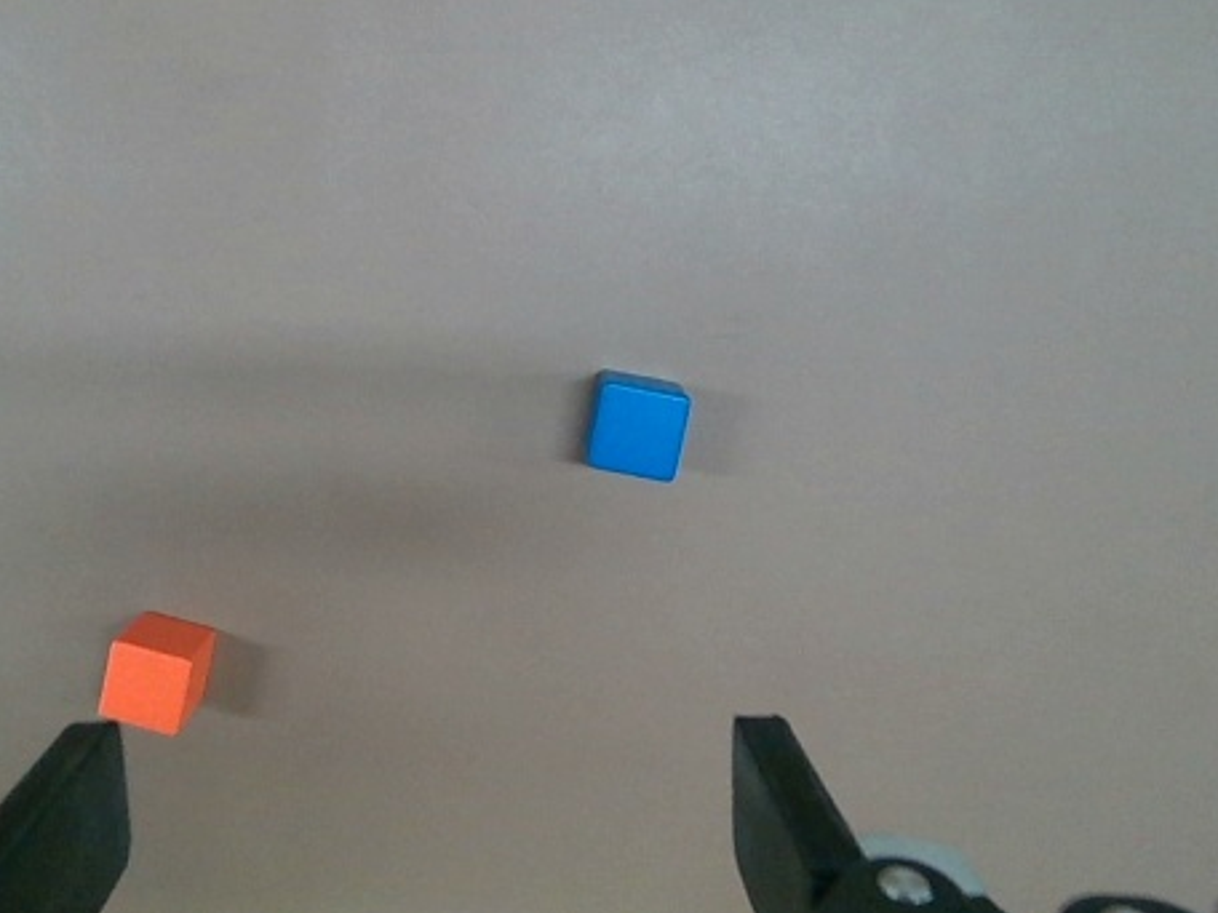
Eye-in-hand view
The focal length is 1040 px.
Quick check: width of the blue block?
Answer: ~50 millimetres.
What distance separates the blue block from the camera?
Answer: ~575 millimetres.
